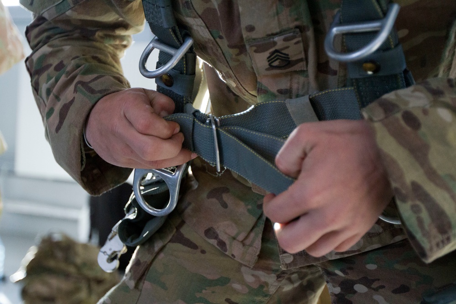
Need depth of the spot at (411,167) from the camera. Looks like 503 millimetres.
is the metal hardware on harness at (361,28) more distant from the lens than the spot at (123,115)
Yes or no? no
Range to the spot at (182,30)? I'd say 692 millimetres.
